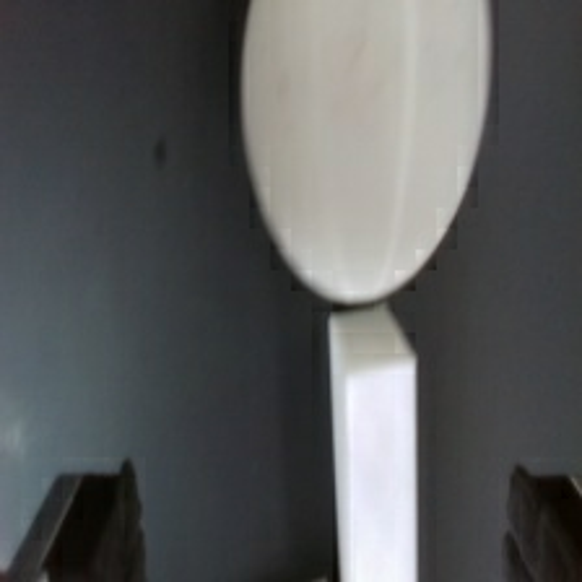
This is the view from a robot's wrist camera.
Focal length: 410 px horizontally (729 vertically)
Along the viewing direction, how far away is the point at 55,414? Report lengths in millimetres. Its depth is about 146 mm.
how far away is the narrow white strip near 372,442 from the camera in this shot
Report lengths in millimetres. Its depth is about 125 mm.
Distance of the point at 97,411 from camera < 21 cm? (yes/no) Yes
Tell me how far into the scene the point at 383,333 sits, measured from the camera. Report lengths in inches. 5.1 in, roughly.
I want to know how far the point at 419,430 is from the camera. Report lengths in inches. The camera is 6.3 in from the point at 419,430.
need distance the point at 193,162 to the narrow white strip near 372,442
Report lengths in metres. Straight line: 0.077 m.
